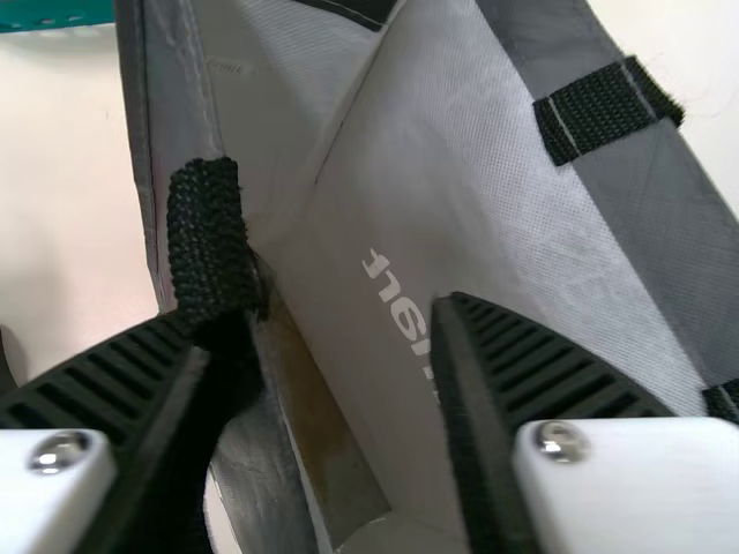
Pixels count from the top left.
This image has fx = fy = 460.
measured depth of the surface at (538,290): 18 cm
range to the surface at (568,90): 15 cm
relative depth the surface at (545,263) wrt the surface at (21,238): -25 cm
